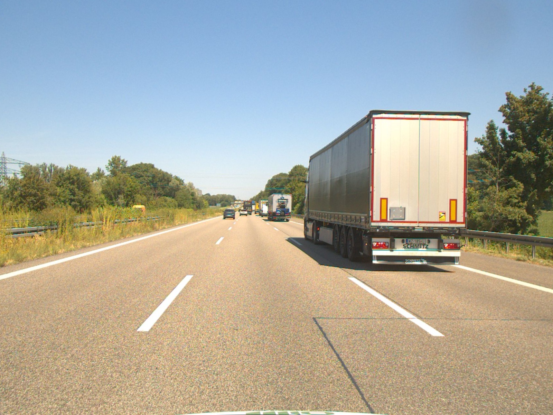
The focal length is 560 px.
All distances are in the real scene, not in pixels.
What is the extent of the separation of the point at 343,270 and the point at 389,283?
2.38m

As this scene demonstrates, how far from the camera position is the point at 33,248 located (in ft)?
59.8

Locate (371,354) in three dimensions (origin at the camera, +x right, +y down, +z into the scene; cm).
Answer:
(104, 154, 620)

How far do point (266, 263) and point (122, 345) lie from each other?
10.4 meters

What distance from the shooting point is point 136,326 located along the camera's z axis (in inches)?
288

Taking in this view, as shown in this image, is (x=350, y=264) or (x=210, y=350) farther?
(x=350, y=264)

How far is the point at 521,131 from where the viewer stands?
31.5m

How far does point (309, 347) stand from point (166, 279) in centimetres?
666

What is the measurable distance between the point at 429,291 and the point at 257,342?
562 cm

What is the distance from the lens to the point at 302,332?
7.18 m

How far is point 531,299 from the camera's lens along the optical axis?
1082 centimetres

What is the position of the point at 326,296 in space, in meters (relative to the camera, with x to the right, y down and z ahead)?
(0.91, 1.55, 10.26)

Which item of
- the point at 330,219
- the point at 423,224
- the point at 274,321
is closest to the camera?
the point at 274,321

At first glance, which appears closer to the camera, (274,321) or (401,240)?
(274,321)

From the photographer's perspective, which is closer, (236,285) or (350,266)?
(236,285)

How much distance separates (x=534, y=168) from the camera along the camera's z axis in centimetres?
3124

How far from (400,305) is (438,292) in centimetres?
200

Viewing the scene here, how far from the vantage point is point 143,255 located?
18891 millimetres

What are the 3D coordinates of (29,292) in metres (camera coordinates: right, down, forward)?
(-4.54, 1.48, 10.15)

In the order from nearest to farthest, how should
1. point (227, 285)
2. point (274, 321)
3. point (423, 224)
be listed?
point (274, 321) → point (227, 285) → point (423, 224)

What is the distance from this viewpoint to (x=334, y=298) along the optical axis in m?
9.94

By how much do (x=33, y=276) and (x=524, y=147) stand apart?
2832cm

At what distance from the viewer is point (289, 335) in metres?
6.98
